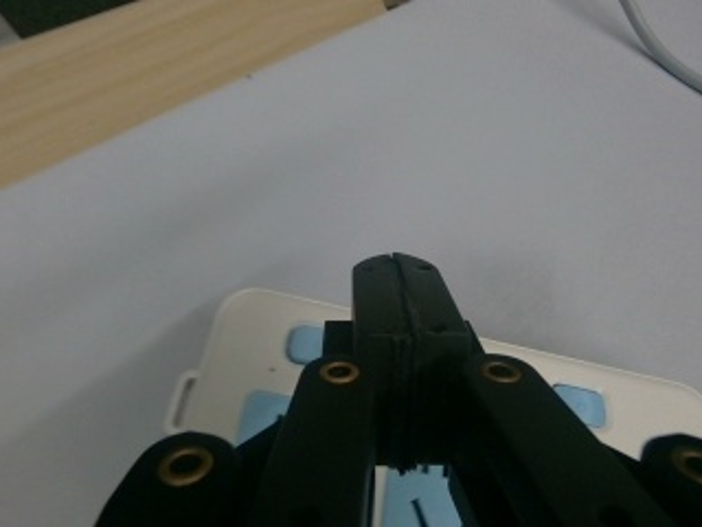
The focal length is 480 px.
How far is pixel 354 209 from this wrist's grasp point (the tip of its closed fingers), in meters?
0.097

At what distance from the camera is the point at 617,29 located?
0.984 ft

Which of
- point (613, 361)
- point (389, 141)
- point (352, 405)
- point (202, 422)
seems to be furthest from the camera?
point (389, 141)

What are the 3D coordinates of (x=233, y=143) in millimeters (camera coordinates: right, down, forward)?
(-52, -53, 209)

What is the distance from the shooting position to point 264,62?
26.2cm

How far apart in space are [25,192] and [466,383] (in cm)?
18.5

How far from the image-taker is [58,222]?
177 mm

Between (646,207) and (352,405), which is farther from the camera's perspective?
(646,207)

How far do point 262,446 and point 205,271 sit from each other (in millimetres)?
123

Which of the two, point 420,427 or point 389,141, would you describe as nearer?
point 420,427

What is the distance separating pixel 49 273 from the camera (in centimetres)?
16.9

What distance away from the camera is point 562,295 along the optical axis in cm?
20.5

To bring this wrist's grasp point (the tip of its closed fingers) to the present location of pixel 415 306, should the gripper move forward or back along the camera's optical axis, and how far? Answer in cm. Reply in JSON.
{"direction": "back", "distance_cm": 2.7}

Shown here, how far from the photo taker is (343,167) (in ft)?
0.701

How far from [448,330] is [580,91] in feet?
0.801

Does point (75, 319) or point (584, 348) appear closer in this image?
point (75, 319)

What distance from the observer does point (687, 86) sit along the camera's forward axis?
287 millimetres

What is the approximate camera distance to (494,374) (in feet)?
0.244

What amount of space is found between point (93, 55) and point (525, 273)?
23.8cm

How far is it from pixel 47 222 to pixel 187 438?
0.504ft

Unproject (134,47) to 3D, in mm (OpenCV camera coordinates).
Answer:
(-114, -114, 249)

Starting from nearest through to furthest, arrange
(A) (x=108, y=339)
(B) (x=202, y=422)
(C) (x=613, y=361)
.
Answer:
(B) (x=202, y=422) → (A) (x=108, y=339) → (C) (x=613, y=361)

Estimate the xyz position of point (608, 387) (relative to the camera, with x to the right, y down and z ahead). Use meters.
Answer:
(0.084, 0.041, 0.156)

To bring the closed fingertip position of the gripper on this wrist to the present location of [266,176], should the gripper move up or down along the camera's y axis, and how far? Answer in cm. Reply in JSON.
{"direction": "up", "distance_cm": 4.5}

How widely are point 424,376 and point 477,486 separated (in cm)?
1.8

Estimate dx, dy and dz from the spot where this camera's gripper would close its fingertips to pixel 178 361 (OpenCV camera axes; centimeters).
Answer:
(-6.8, 2.6, 5.0)

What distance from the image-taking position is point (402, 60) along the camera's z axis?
0.827 ft
